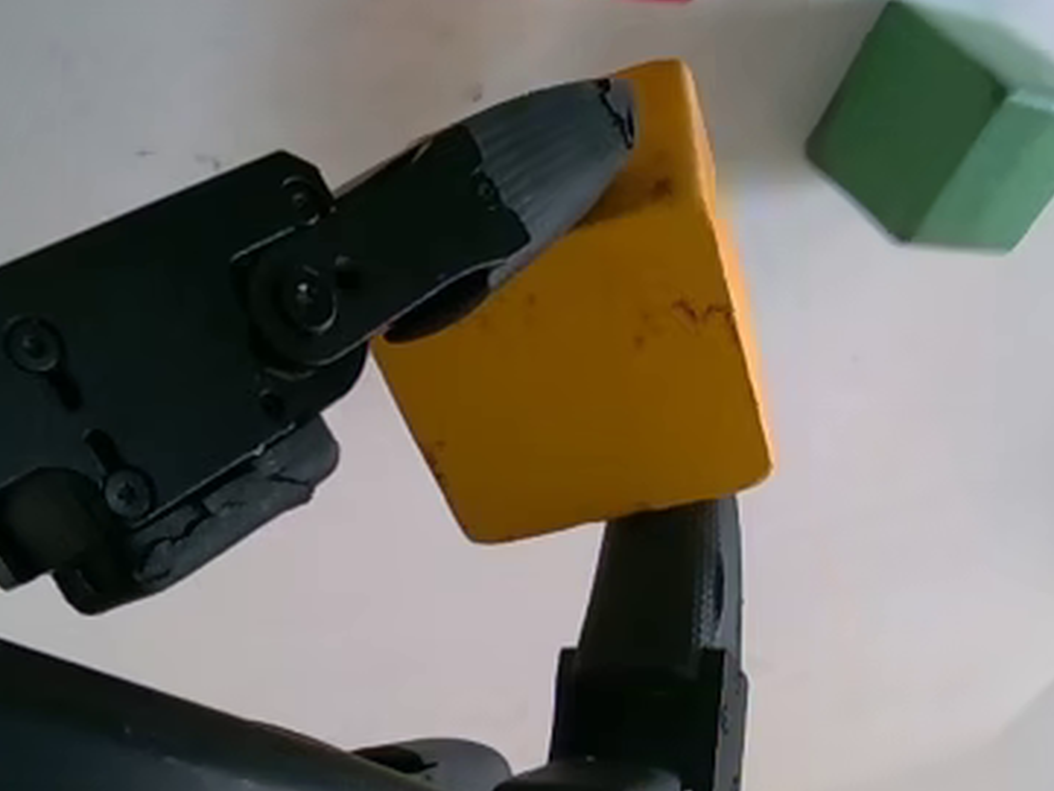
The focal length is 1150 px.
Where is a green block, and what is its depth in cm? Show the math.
Position in the image: (956, 129)
Edges: (852, 71), (1051, 198)
Size in pixels = sqrt((1051 - 852)^2 + (198 - 71)^2) = 236 px
True size ≈ 6.5 cm
Distance from the camera = focal length * true size / size in pixels = 1150 * 6.5 / 236 = 31.7 cm
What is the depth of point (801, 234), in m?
0.351
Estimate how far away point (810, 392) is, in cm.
41.2
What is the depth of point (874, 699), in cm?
66.5
